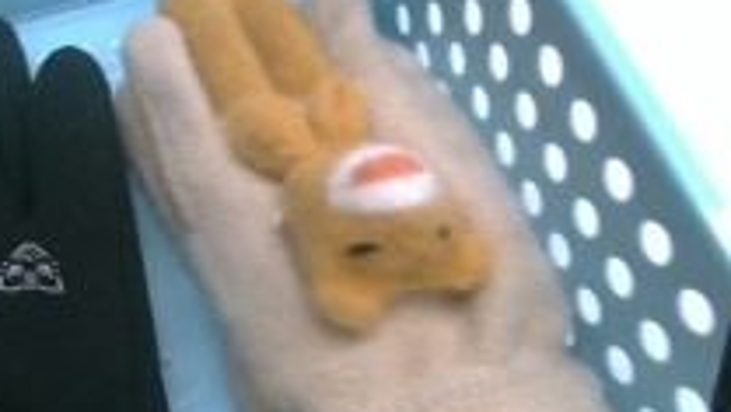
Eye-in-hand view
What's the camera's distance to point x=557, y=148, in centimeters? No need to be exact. 18
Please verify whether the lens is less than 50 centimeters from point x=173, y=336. Yes.
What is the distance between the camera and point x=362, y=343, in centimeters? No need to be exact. 16
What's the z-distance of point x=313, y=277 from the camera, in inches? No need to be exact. 6
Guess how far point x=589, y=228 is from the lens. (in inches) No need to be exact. 7
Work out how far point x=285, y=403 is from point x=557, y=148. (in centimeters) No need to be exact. 8
